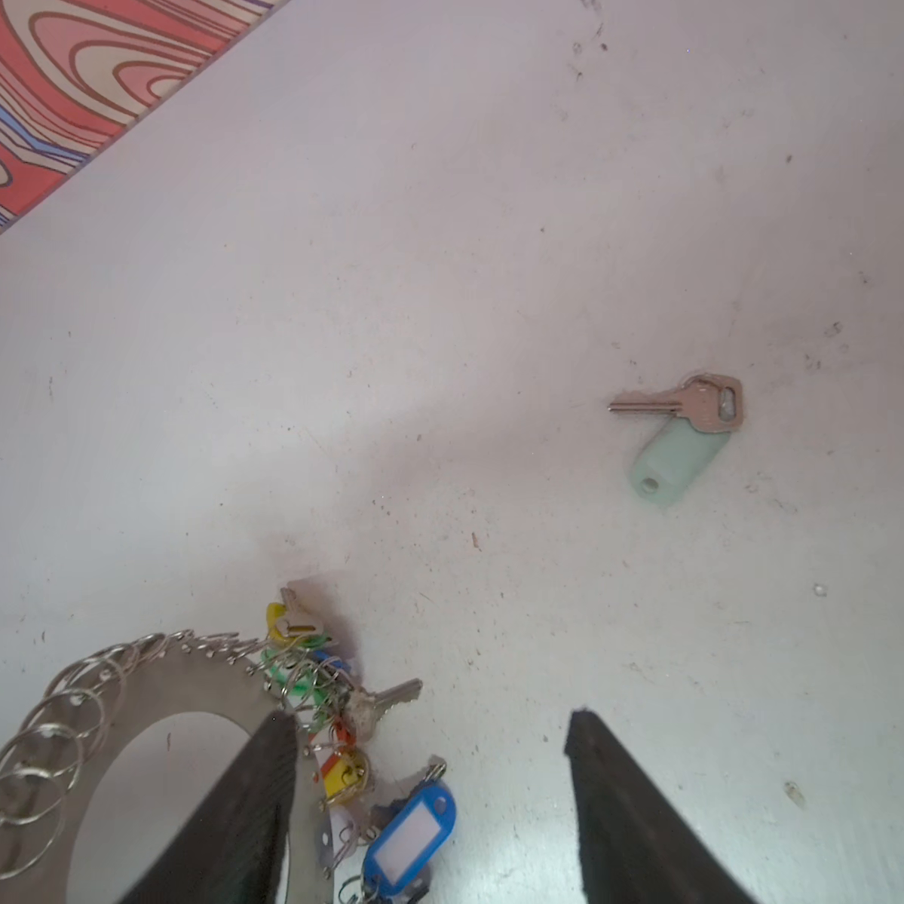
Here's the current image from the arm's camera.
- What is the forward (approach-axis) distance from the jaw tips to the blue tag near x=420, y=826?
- ~7.5 cm.
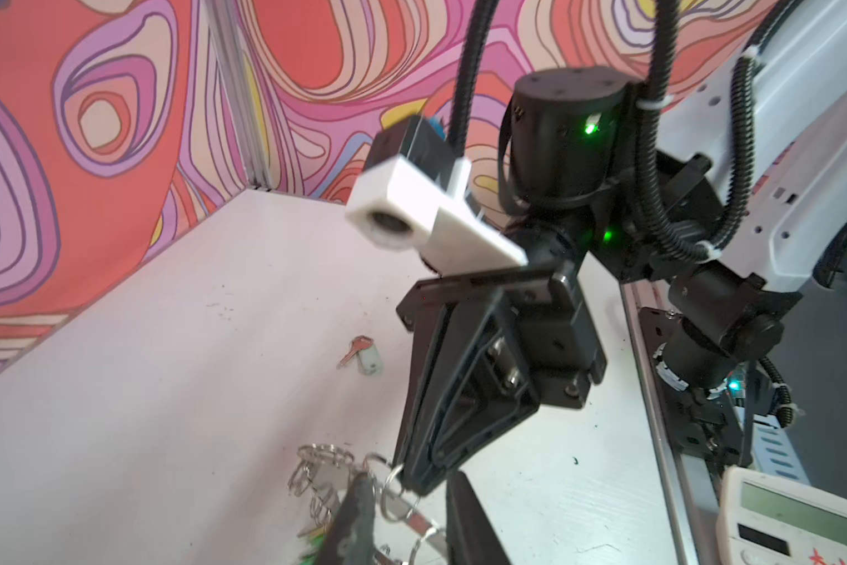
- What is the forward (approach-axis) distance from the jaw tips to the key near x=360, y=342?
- ~32.3 cm.
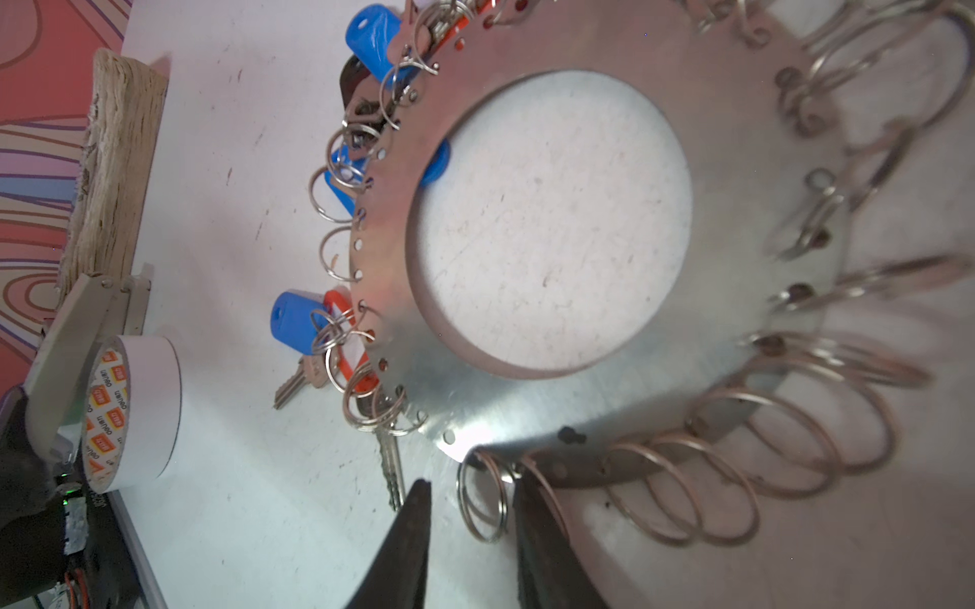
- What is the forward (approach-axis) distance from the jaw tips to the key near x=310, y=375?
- ~5.5 cm.
